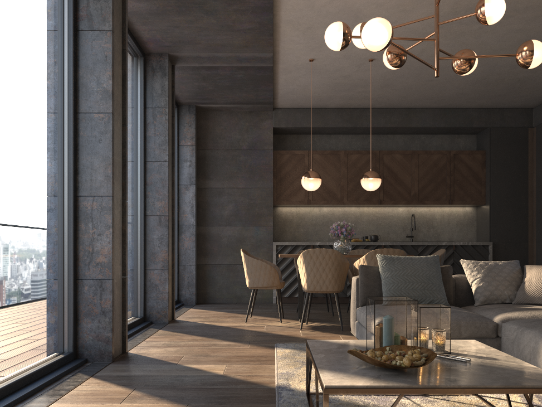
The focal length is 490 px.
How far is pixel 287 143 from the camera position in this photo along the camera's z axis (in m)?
8.34

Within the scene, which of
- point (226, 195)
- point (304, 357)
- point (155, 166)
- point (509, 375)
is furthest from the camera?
point (226, 195)

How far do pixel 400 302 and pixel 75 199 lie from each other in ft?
8.07

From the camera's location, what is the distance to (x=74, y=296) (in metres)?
3.48

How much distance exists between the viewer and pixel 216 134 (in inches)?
309

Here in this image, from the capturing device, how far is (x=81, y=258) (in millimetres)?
3539

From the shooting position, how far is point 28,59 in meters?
3.04

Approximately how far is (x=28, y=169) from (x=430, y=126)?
636cm

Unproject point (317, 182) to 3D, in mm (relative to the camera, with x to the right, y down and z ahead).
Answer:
(533, -243, 5720)

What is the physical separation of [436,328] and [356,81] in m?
4.94

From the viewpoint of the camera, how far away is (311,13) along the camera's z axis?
486cm

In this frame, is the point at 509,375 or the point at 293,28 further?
the point at 293,28

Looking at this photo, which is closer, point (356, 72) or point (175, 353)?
point (175, 353)

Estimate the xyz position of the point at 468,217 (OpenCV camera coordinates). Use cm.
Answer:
(329, 23, 821)

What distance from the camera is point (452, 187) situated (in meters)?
7.90

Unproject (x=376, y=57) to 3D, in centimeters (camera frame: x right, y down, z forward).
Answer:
(122, -168, 589)

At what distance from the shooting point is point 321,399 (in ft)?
8.24

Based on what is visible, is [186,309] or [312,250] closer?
[312,250]

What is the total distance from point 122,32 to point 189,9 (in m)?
0.86

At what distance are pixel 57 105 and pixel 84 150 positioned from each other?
1.16 feet

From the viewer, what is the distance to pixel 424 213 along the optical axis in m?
8.21

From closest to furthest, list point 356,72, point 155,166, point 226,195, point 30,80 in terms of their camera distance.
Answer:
point 30,80
point 155,166
point 356,72
point 226,195

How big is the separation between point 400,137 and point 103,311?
6.19 metres
